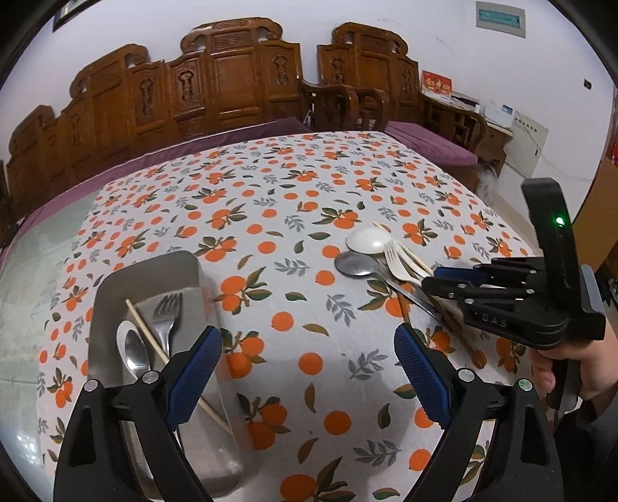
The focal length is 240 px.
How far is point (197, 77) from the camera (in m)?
0.813
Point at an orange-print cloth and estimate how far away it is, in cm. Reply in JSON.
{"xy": [267, 213], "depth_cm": 33.4}
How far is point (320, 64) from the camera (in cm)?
96.6
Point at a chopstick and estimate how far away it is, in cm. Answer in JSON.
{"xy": [151, 338], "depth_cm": 18.2}
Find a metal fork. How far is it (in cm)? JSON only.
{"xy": [168, 311], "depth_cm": 20.5}
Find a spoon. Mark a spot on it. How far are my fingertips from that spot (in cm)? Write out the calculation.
Where the fingertips would meet: pixel (307, 324), depth ≈ 13.1 cm
Spoon: pixel (370, 239), depth ≈ 27.3 cm
Ahead = object depth - fingertip depth = 27.3 - 13.1 = 14.2 cm
Right of the fingertips ≈ 7.3 cm
Down from the fingertips ≈ -6.2 cm
Distance = sqrt(ahead^2 + right^2 + down^2) = sqrt(14.2^2 + 7.3^2 + (-6.2)^2) = 17.1 cm
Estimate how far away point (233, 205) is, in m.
0.350
